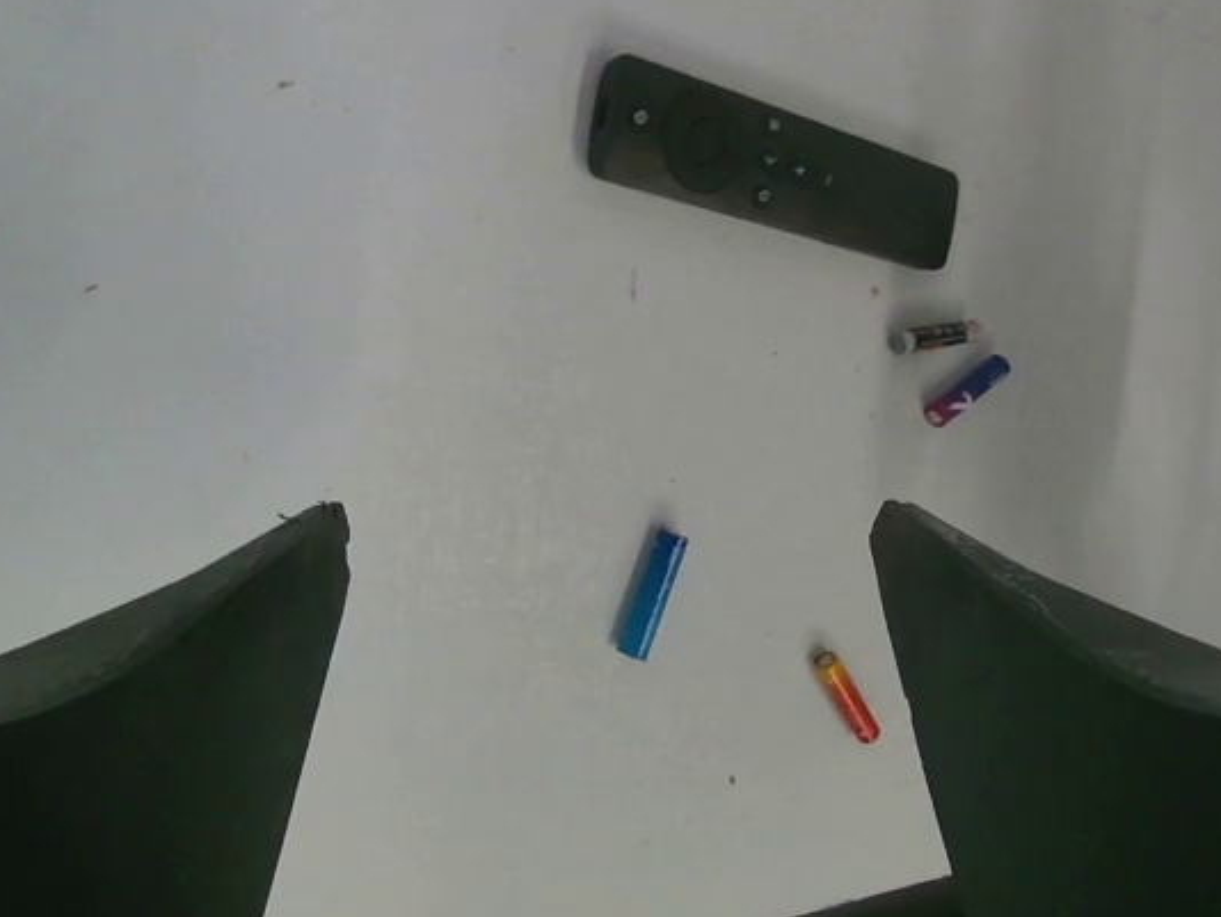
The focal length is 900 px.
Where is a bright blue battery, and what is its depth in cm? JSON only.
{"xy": [655, 579], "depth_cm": 29.5}
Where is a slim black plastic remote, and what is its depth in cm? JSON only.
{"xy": [691, 140], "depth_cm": 27.7}
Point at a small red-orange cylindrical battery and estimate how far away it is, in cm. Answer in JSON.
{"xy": [828, 666], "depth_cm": 33.8}
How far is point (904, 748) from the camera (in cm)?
36.9
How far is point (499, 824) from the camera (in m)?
0.28
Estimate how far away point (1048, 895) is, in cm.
8.9
